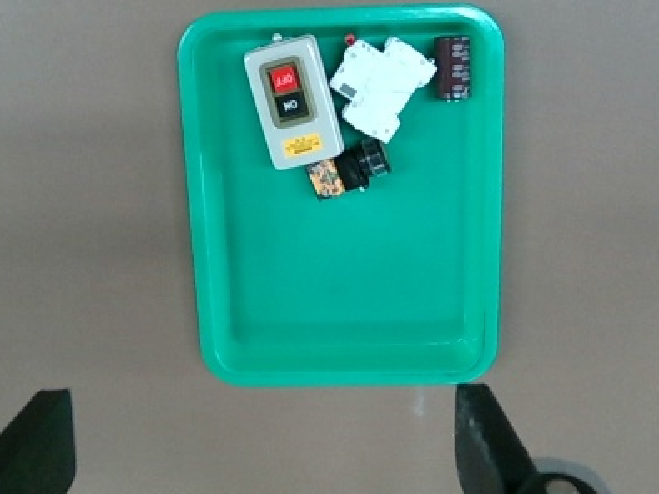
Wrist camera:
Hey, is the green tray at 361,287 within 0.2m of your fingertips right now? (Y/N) N
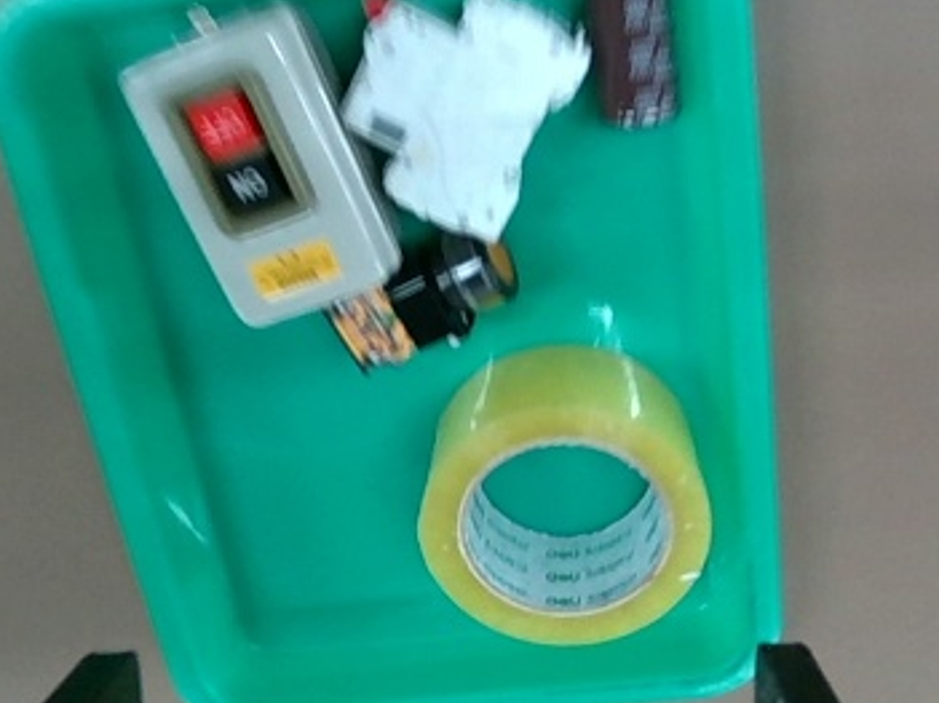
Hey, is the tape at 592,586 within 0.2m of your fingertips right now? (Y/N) N
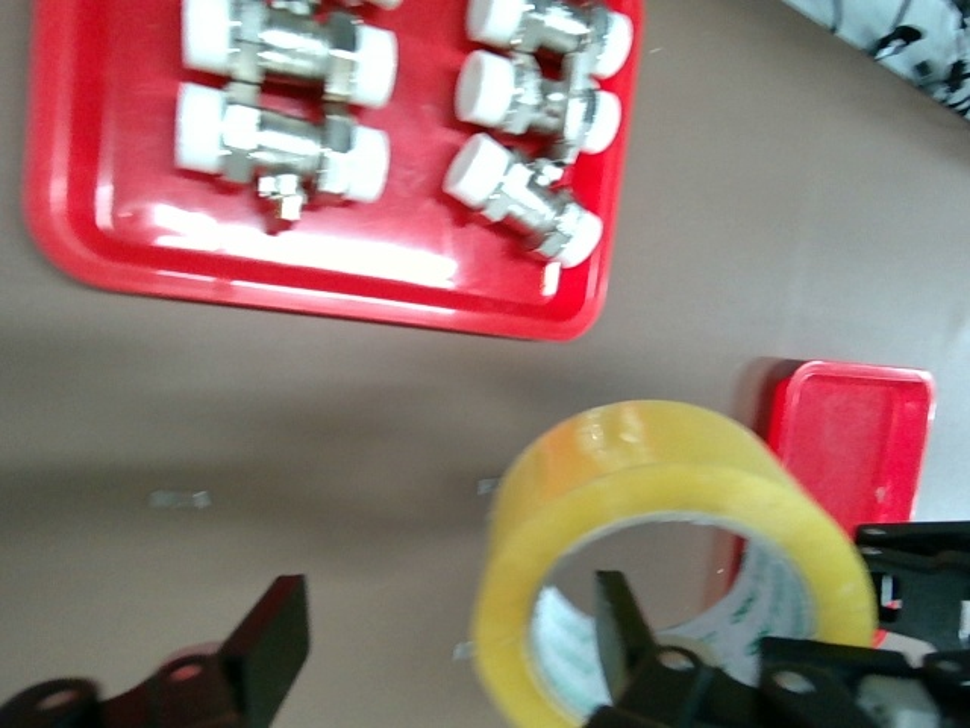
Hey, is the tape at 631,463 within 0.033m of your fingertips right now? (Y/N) N
